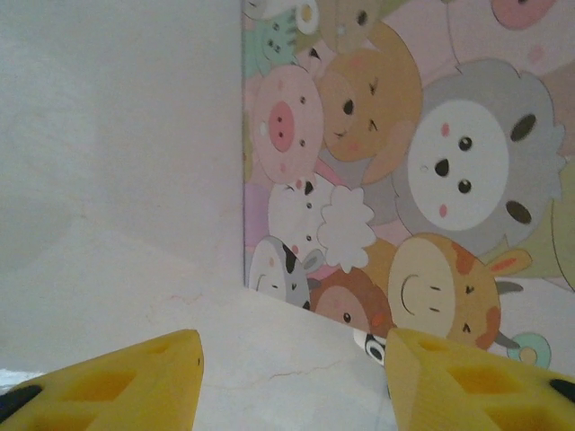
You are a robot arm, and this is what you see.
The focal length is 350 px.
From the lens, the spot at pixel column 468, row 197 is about 5.6 inches away.
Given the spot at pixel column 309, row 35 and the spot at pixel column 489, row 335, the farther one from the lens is the spot at pixel column 309, row 35.
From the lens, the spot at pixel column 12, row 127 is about 5.7 inches away.
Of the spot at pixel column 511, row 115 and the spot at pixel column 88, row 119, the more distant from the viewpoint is the spot at pixel column 88, row 119.
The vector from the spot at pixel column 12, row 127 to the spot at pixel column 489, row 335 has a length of 8.4 inches.
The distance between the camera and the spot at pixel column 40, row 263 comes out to 6.2 inches.
